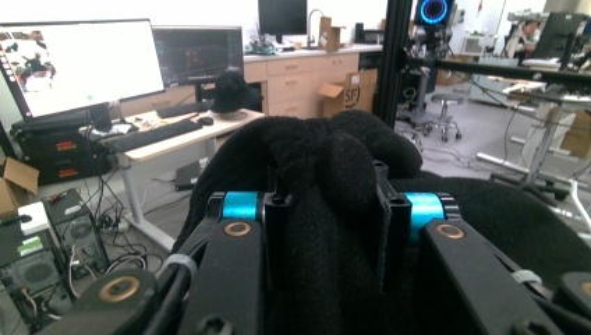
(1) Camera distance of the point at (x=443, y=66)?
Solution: Relative to the camera, the point at (x=443, y=66) sits at a depth of 124.8 centimetres.
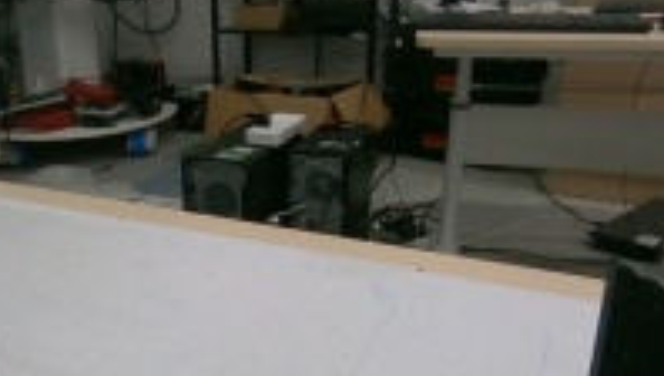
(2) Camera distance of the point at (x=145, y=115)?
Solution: Relative to the camera, the point at (x=145, y=115) sits at a depth of 300.1 centimetres.
